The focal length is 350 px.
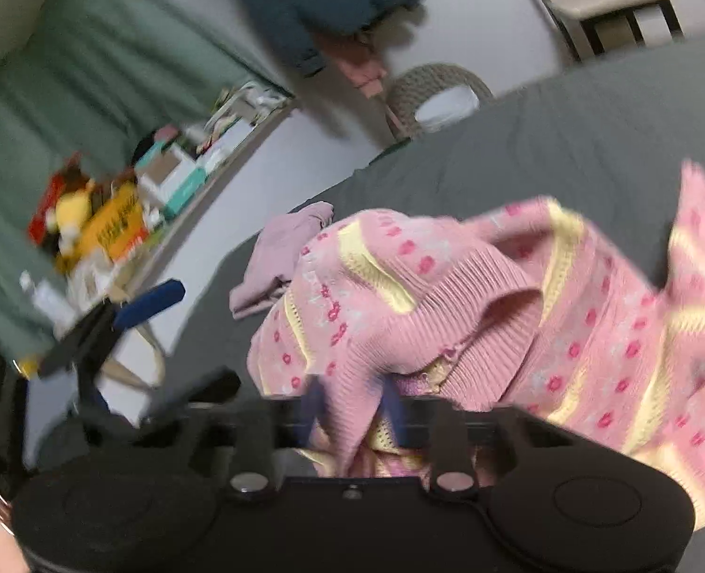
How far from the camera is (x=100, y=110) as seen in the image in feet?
3.715

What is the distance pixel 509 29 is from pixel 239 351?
151.8 cm

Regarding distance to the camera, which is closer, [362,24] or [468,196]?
[468,196]

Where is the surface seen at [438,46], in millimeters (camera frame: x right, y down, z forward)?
(356, -1004, 1203)

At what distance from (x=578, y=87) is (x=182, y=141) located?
53.19 inches

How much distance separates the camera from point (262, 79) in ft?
3.461

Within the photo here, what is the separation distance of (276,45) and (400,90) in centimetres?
61.9

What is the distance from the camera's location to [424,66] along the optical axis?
1.251m

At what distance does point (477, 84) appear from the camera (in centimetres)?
126.9

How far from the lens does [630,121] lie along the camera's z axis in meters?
0.218

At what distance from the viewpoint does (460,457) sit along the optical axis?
6.2cm

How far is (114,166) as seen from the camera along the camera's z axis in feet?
3.925

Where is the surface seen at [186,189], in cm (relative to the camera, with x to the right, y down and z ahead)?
(-45.1, -26.6, 86.5)

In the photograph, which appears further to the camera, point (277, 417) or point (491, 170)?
point (491, 170)

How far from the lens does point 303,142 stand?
116.7 cm

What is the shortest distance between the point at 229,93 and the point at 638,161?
1.177m

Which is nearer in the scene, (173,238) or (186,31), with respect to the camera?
(173,238)

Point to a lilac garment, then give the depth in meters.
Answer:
(285, 251), 0.433 meters
